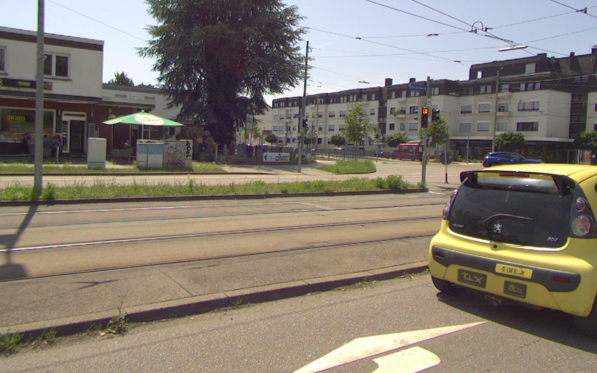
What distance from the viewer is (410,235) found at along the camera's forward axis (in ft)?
26.2

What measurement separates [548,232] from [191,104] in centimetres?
3333

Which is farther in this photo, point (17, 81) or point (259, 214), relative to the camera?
point (17, 81)

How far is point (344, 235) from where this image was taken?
7816mm

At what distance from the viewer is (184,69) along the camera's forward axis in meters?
35.1

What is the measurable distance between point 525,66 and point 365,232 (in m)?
72.4

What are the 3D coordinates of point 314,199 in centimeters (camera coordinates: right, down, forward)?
(40, 33, 1210)

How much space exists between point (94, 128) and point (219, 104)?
11559mm

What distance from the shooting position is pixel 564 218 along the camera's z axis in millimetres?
4185

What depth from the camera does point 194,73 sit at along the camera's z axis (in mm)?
38999

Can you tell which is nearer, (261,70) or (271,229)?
(271,229)

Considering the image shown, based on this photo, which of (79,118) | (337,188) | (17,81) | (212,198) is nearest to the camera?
(212,198)

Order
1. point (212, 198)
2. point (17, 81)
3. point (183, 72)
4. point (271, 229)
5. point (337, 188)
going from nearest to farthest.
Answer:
point (271, 229) → point (212, 198) → point (337, 188) → point (17, 81) → point (183, 72)

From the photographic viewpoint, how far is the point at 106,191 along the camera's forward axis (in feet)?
33.7

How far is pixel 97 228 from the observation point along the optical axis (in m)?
7.00

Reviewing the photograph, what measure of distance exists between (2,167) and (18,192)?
10663 mm

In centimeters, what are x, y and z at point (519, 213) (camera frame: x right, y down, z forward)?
(199, 23, 435)

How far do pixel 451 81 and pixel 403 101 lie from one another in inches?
333

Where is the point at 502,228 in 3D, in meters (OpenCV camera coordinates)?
(1.96, 0.38, 4.61)

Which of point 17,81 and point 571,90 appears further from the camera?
point 571,90

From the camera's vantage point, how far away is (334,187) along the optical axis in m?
14.3

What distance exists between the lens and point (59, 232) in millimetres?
6589

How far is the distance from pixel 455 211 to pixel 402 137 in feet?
245
